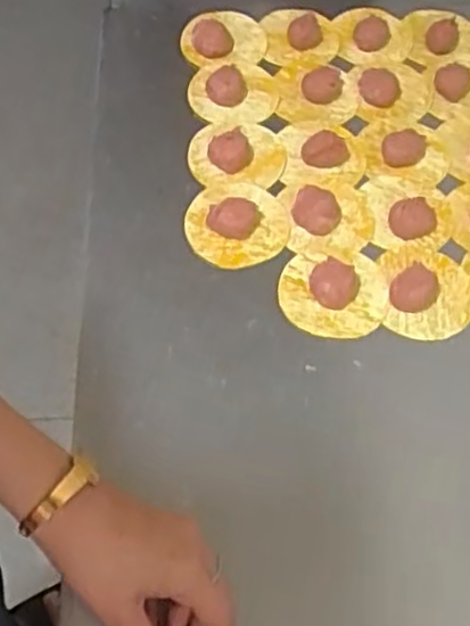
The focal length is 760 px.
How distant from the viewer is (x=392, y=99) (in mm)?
708

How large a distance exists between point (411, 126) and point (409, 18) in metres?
0.145

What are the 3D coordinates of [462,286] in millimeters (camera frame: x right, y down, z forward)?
(180, -23, 610)

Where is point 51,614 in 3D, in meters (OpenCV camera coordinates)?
(-0.278, 0.452, 1.172)

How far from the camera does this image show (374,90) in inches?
27.86

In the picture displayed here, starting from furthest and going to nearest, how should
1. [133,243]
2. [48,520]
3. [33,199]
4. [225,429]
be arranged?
[33,199]
[133,243]
[225,429]
[48,520]

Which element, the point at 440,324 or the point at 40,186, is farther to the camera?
the point at 40,186

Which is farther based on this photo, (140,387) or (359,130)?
(359,130)

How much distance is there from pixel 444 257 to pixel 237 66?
0.896ft

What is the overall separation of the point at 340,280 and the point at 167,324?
0.136 metres

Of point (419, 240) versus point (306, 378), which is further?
point (419, 240)

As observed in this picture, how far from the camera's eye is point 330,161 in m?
0.661

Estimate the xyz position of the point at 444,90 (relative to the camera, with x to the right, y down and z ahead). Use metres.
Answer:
(0.198, -0.212, 0.717)

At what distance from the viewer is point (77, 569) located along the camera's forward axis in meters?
0.417

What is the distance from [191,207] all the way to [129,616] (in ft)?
1.097

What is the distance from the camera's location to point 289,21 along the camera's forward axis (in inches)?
29.26

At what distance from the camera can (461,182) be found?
0.659 m

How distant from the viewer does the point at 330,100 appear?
0.702 m

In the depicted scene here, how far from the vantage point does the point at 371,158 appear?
672 mm

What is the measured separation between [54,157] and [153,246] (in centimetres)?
111.8

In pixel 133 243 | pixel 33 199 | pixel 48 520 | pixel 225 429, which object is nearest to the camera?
pixel 48 520

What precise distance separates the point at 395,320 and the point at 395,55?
0.297m

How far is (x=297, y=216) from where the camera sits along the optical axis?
632 mm
